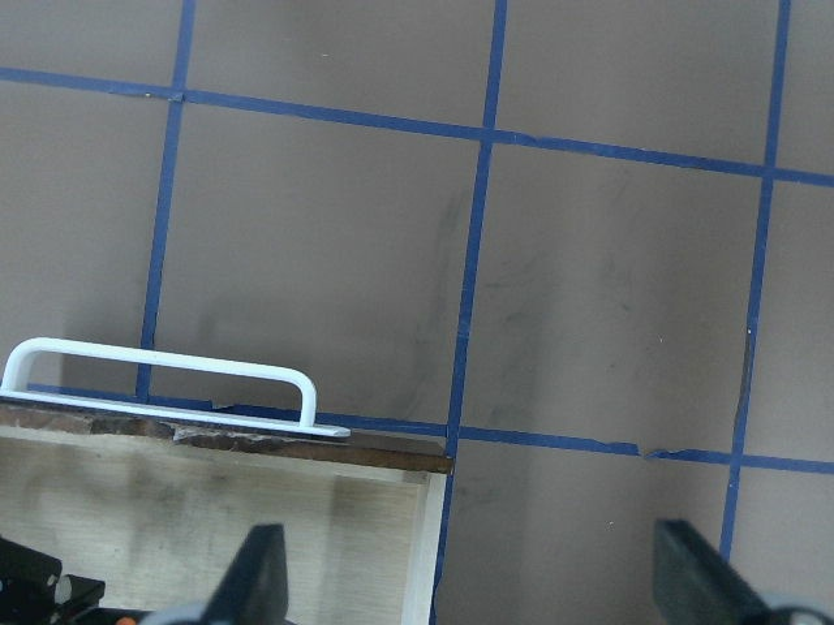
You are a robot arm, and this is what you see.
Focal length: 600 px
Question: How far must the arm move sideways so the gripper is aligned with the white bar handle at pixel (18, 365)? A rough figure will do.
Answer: 0.23 m to the left.

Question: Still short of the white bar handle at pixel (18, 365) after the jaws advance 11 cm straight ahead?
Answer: Yep.

